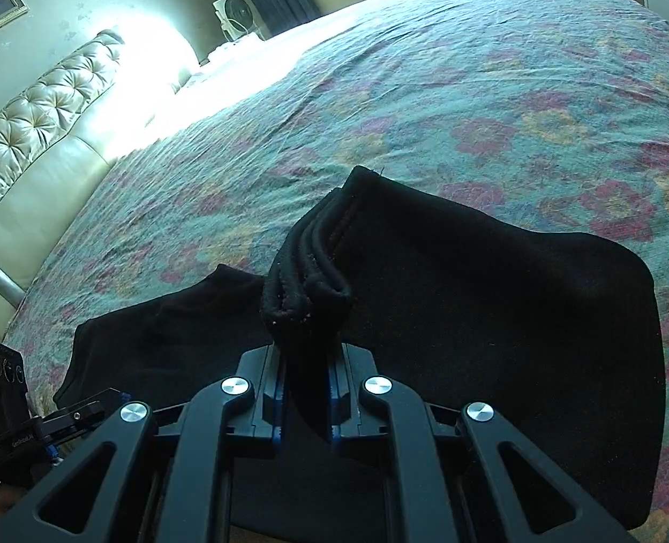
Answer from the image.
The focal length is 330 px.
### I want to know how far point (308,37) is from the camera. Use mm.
approximately 952 mm

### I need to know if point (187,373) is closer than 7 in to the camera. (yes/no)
no

